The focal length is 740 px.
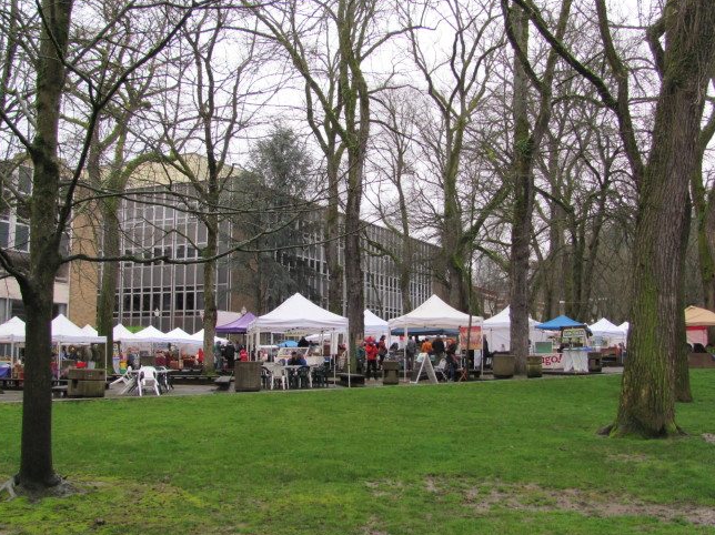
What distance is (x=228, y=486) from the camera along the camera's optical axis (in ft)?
23.9

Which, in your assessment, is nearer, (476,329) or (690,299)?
(476,329)

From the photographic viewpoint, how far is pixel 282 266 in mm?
46309

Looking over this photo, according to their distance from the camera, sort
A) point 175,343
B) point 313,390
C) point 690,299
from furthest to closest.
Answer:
point 690,299
point 175,343
point 313,390

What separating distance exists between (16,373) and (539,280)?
28.4 m

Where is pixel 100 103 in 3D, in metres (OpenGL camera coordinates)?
(-2.14, 1.37, -6.18)

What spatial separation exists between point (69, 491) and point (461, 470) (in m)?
3.96

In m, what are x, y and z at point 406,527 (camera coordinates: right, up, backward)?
(0.39, -2.04, -5.84)

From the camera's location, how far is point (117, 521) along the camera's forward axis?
6.03 m

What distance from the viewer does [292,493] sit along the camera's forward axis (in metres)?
7.02

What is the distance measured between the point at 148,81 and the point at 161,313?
50.3 meters

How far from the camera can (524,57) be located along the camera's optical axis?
12.2 m

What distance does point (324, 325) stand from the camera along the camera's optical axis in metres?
22.8

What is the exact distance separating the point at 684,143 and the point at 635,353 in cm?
291

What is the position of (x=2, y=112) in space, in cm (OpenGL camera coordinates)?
(-291, 127, -608)

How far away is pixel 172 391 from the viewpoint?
20251 millimetres

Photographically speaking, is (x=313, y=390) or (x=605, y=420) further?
(x=313, y=390)

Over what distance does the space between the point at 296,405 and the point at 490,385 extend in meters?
6.43

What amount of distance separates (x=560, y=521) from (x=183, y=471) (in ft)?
13.3

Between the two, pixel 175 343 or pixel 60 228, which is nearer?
pixel 60 228

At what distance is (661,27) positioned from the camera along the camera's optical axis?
1077 centimetres

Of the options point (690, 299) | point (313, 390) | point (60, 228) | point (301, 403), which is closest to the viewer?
point (60, 228)

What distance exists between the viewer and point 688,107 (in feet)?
32.9
